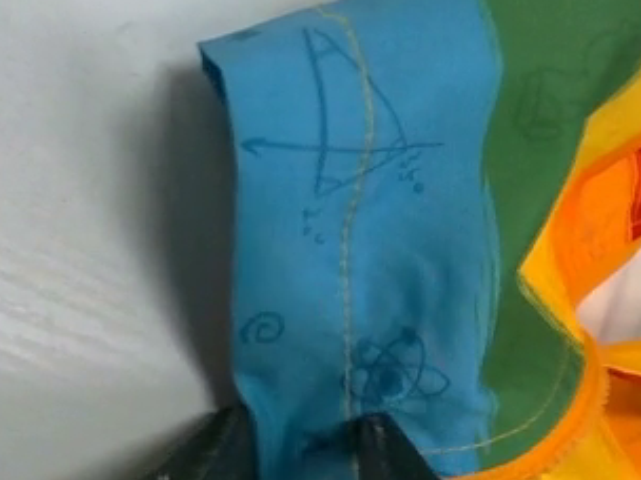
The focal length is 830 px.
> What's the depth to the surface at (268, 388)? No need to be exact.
13 cm.
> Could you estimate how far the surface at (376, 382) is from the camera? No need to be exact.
14 cm.
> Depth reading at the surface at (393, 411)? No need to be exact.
14 cm.
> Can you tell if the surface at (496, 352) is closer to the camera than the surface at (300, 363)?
No.
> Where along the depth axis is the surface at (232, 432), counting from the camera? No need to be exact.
13 cm.
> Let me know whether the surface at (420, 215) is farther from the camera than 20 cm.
No.
